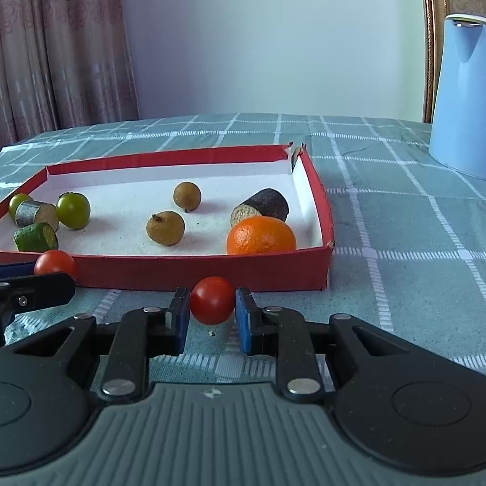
### Suppose something hits the blue kettle on the side opposite the orange @ x=256, y=234. Does the blue kettle move left or right in the image?
left

### If the only one of the orange @ x=256, y=234 and the blue kettle left unmoved is the one nearest the lens, is the blue kettle left unmoved?
no

### If the box drawn around the blue kettle is expanded until it covers the orange @ x=256, y=234 too, which vertical edge of the box stays where it was, the right or left one?
right

### If the robot collected items in top-down order as shown in the photo, which of the orange @ x=256, y=234 or the blue kettle would be collected earlier?
the blue kettle

### Which image direction, right or left, takes a centred tool toward the red-rimmed white tray @ x=136, y=262?
left

### A graduated filter darkens the photo progressively toward its top edge. Which of the orange @ x=256, y=234 or the blue kettle gets darkened more?
the blue kettle

